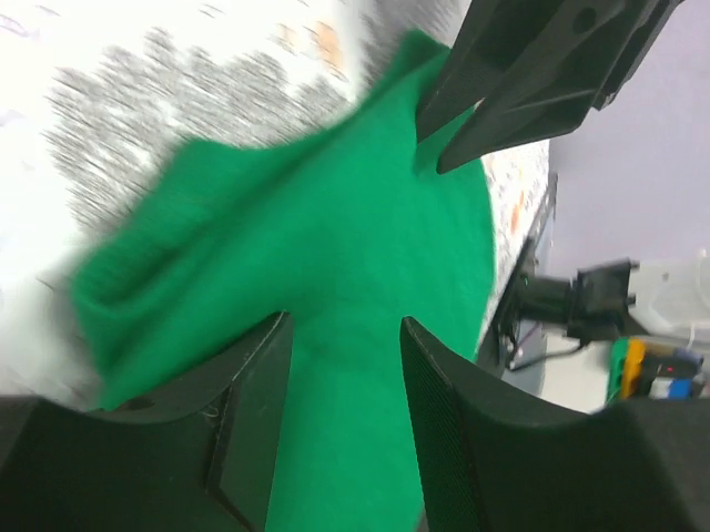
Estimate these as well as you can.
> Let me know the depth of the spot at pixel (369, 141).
189 millimeters
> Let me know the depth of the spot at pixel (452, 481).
72 millimeters
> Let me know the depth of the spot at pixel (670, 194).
676 millimeters
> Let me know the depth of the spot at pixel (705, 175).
639 millimeters
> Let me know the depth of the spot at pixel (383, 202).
202 millimeters
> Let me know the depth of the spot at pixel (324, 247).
172 millimeters
